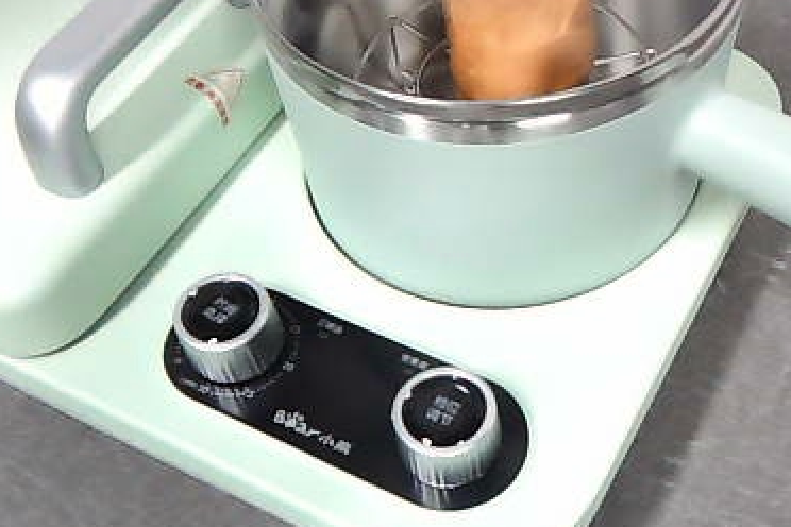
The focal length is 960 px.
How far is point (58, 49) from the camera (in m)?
0.317
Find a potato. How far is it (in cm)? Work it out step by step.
Position in the image: (517, 9)
Edges: (447, 16), (591, 0)
Span in pixels = sqrt((591 - 447)^2 + (16 - 0)^2) = 145 px
True span ≈ 4.6 cm
Depth = focal length * true span / span in pixels = 960 * 4.6 / 145 = 30.5 cm
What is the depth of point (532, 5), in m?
0.296
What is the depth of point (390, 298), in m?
0.345
